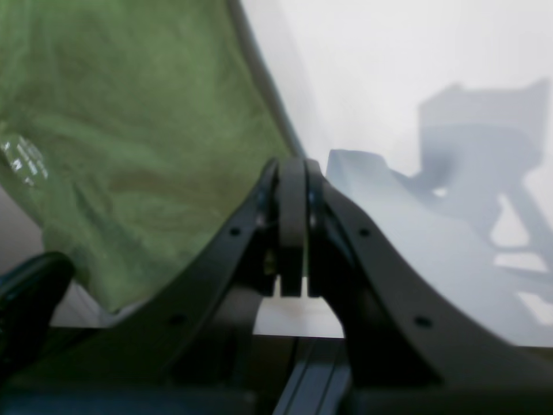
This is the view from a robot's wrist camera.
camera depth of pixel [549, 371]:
0.05 metres.
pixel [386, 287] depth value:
0.06 metres.
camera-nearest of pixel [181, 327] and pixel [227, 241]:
Pixel [181, 327].
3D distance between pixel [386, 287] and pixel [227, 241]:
0.04 metres.
